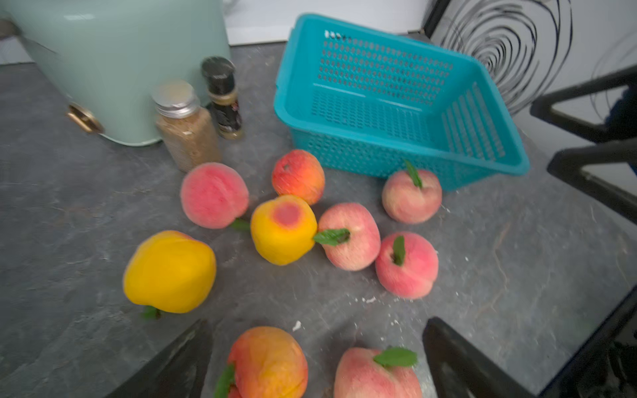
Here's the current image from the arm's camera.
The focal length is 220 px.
Distance from the fingertips to the brown-filled jar near <184, 122>: 0.250 m.
The separation between the fingertips and the pink peach near <352, 254> measures 0.160 m.
The off-center distance of the pink-red peach near <408, 279> from the gripper centerline is 0.102 m to the right.
